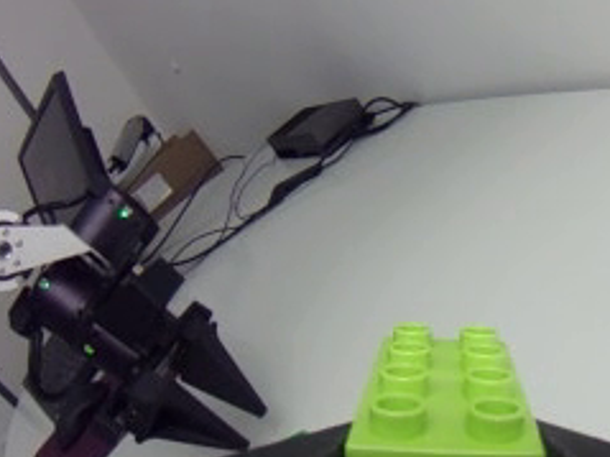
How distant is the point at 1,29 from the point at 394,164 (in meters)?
2.472

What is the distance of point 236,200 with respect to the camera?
122.6 centimetres

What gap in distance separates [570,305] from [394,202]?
35.6 cm

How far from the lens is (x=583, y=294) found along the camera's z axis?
38.6 centimetres

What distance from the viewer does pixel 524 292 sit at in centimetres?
43.3

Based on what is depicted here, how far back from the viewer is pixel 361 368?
1.611ft

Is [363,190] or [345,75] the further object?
[345,75]

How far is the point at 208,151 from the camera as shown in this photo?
241.8 centimetres

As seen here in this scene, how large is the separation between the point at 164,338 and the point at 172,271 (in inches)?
2.16

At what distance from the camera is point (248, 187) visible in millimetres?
1249

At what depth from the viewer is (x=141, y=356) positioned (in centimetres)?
40.6

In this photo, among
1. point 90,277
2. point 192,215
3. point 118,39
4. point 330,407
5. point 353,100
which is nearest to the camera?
point 90,277

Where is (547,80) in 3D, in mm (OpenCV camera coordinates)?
(320, -209, 725)

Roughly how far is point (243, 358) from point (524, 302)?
1.120 ft

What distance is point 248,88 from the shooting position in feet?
5.259

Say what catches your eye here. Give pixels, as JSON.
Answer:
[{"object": "lime brick", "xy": [442, 437]}]

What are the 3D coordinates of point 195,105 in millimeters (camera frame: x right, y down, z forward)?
(-424, -455, 2129)

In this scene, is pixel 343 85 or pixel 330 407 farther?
pixel 343 85
